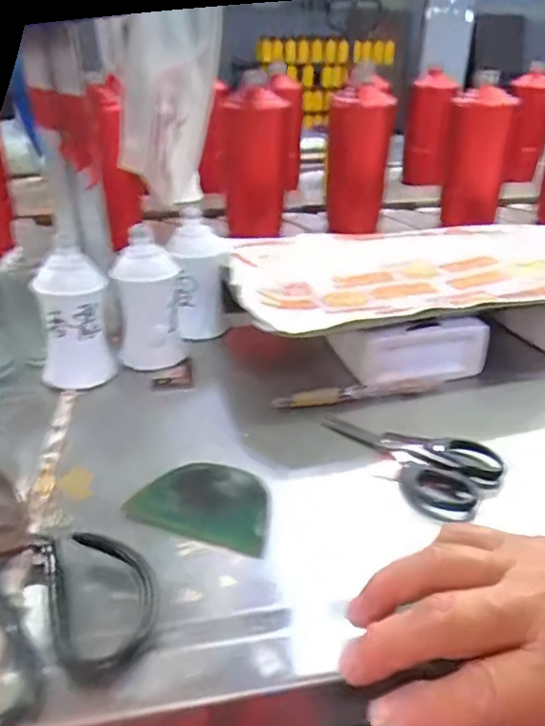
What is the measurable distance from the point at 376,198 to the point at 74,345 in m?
0.50

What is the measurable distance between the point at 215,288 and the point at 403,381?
7.67 inches

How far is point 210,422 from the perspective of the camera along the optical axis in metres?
0.43

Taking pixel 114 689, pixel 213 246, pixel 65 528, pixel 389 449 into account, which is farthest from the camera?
pixel 213 246

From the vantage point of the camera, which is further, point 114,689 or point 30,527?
point 30,527

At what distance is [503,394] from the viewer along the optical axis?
0.45m

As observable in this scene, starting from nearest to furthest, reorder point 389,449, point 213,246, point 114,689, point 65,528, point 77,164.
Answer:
1. point 114,689
2. point 65,528
3. point 389,449
4. point 77,164
5. point 213,246

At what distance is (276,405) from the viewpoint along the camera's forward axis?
0.44m

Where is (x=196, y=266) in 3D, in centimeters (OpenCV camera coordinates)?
(-7.0, -9.0, 51.6)

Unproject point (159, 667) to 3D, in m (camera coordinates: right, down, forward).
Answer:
(-0.049, 0.132, 0.243)

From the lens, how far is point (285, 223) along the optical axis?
791 millimetres

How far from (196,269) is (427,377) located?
22.8 cm

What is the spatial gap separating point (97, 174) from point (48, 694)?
0.38 meters

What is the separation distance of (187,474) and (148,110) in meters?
0.25

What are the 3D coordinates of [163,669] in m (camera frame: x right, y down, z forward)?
(-0.047, 0.132, 0.241)

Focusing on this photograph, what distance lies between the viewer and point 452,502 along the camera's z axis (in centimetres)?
33.7

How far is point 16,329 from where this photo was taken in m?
0.48

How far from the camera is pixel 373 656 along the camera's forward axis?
0.22 metres

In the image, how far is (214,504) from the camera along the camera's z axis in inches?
13.11

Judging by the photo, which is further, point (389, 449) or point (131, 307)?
point (131, 307)

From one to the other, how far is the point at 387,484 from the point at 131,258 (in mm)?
273

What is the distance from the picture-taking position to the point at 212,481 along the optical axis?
349 millimetres
